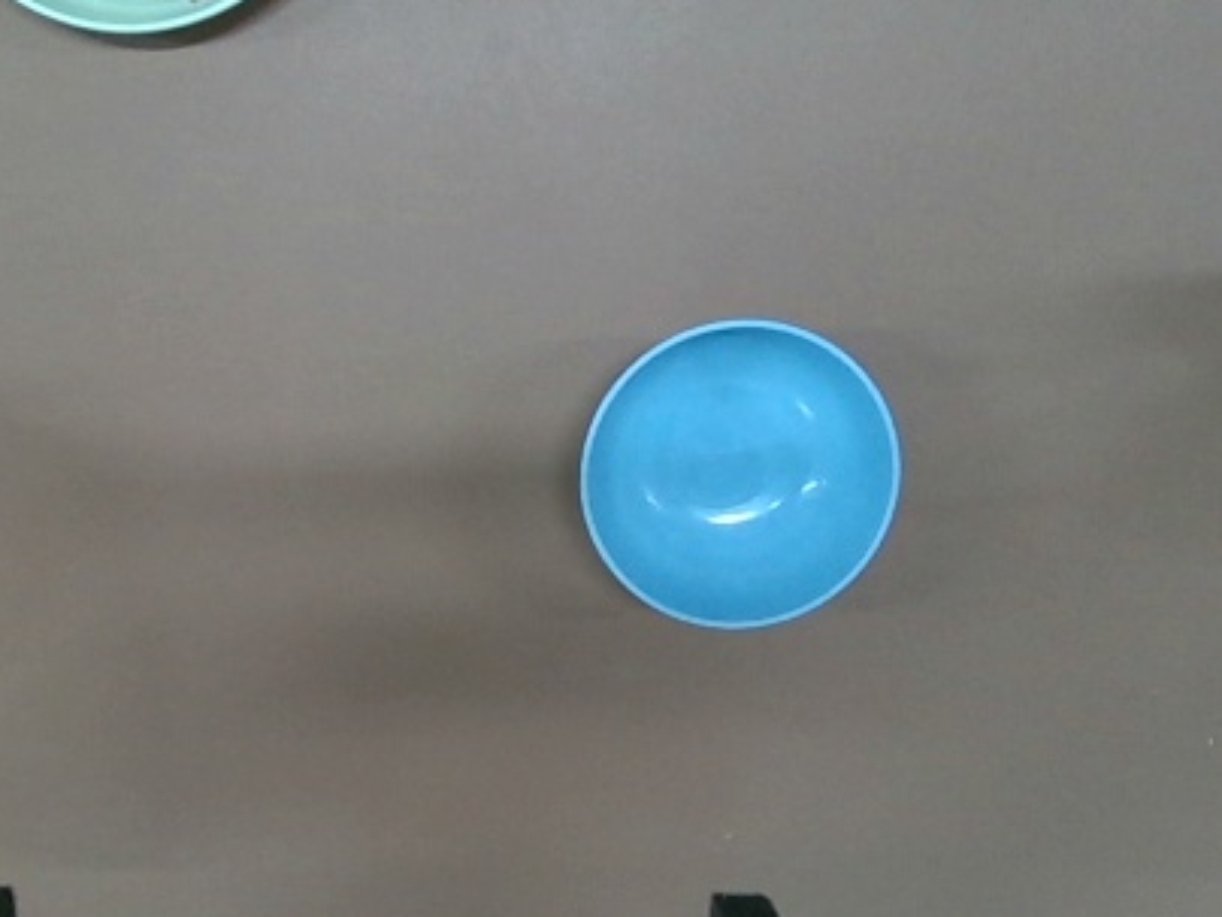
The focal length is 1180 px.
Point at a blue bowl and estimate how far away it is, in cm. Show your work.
Position in the image: (739, 461)
Edges: (582, 475), (899, 475)
Span in pixels = 899 − 582 = 317 px
Real span ≈ 13.4 cm
Depth = focal length × real span ÷ span in pixels = 1180 × 13.4 ÷ 317 = 49.9 cm
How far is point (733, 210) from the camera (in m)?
0.519
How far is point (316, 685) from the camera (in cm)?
58.7
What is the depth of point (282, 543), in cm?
57.1
